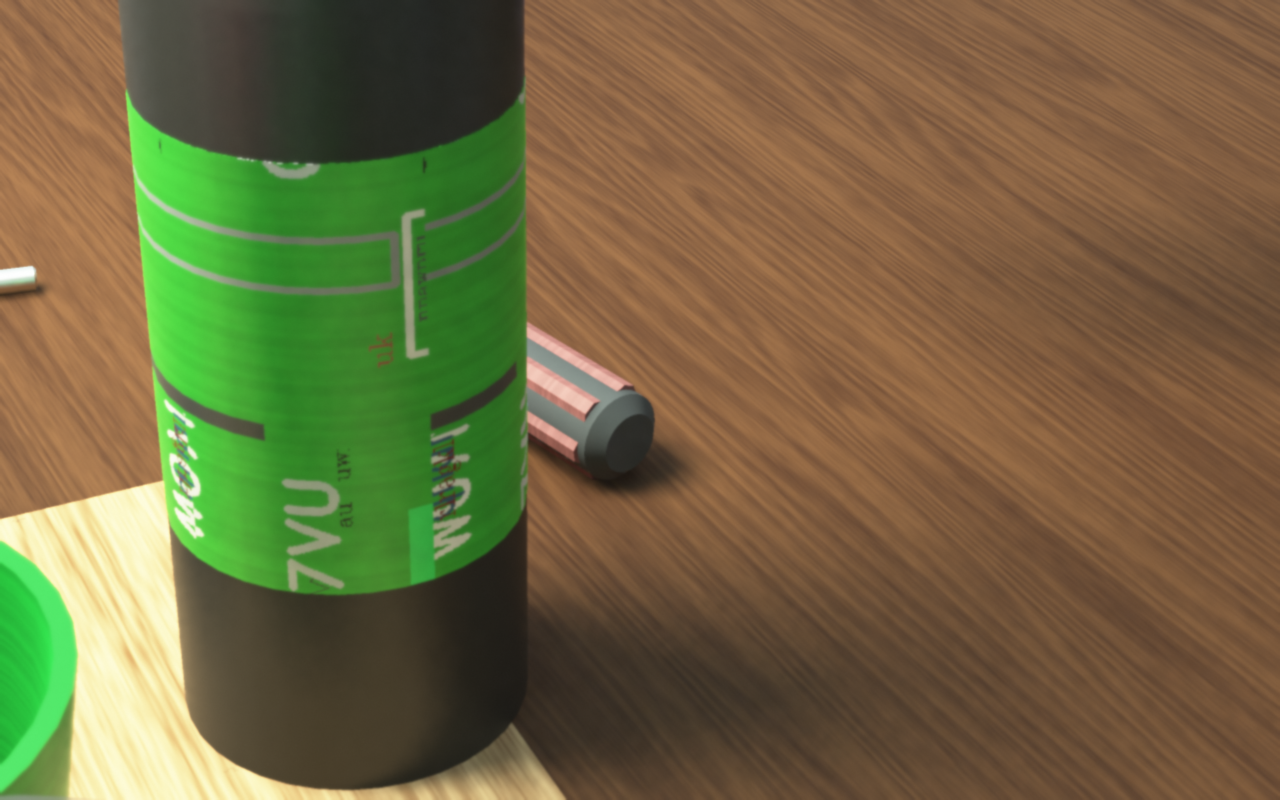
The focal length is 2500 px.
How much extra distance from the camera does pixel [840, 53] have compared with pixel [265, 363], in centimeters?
30.7 centimetres
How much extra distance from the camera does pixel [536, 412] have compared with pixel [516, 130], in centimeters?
11.9 centimetres
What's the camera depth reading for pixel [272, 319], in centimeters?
36.8 centimetres
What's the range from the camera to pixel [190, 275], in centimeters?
37.0 centimetres
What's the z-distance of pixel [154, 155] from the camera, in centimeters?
36.6 centimetres
